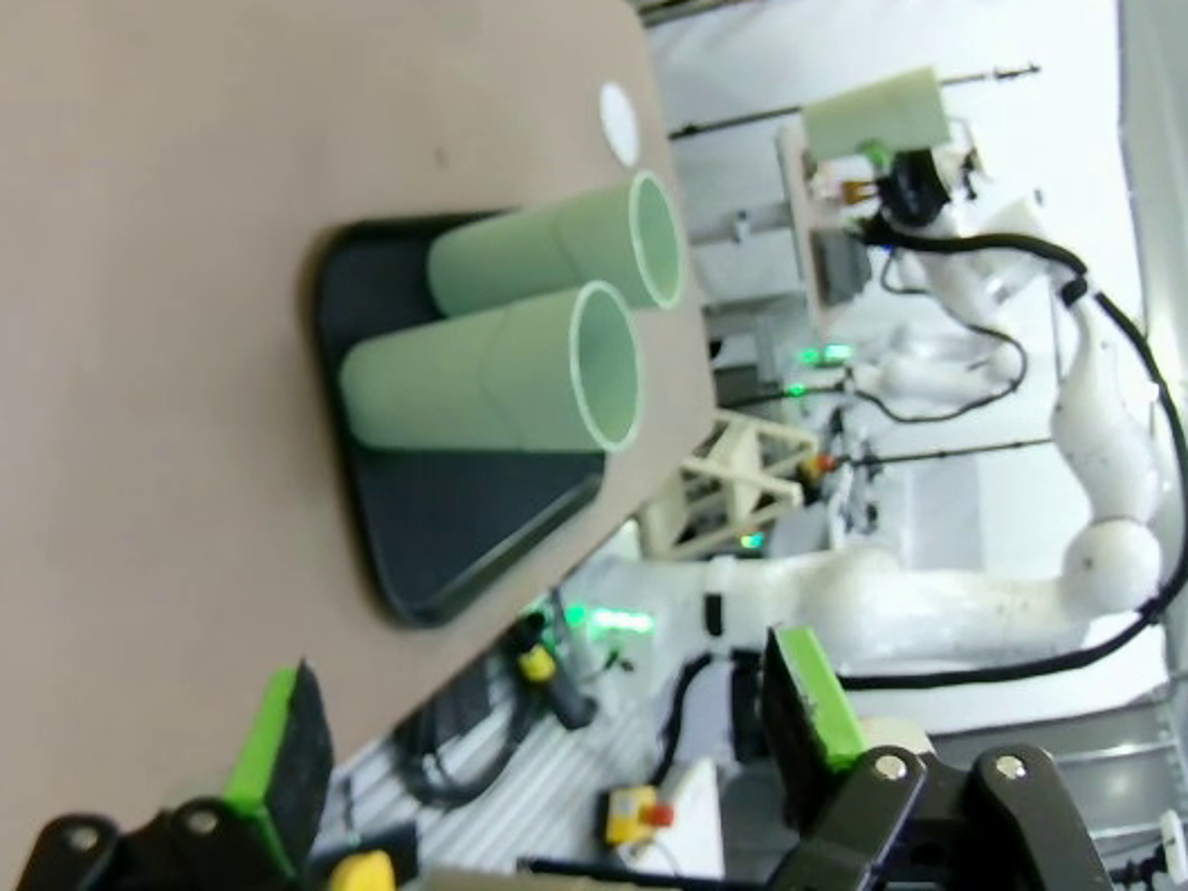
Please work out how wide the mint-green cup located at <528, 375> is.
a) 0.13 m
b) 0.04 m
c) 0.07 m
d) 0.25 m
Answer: c
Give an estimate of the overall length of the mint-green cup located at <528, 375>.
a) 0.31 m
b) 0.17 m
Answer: b
